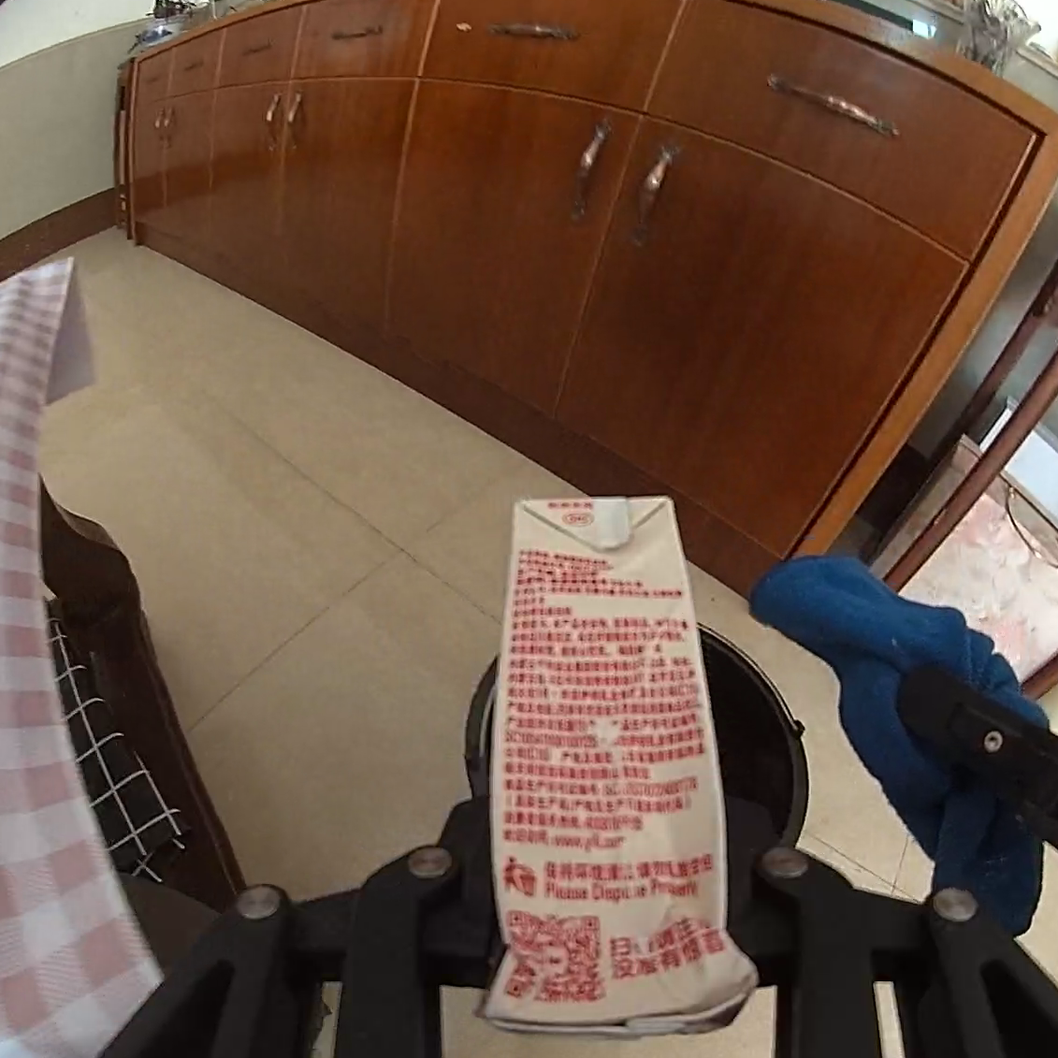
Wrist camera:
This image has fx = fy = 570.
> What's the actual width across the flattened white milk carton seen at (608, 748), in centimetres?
roughly 3.3 centimetres
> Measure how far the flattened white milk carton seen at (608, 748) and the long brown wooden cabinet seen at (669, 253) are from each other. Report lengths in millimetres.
roughly 646 millimetres
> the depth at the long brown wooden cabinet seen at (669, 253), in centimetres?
roughly 56.0 centimetres
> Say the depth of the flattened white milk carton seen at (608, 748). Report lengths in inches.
roughly 3.1 inches
